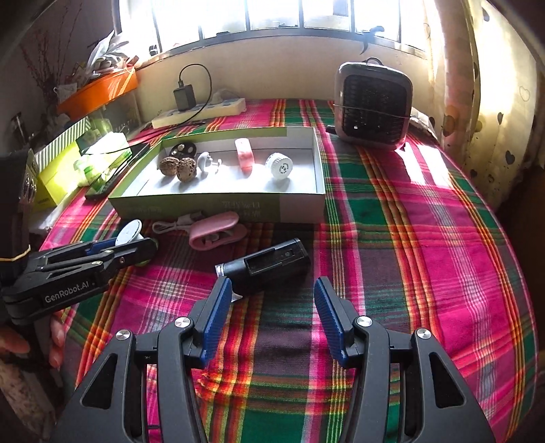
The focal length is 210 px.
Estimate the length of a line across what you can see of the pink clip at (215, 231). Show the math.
Physical span ≈ 2.6 cm
Opposite edges: (211, 216), (220, 245)
Span in the image = √((220 − 211)² + (245 − 216)²) = 30 px
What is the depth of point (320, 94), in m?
0.487
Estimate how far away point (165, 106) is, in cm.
52.9
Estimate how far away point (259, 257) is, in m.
0.147
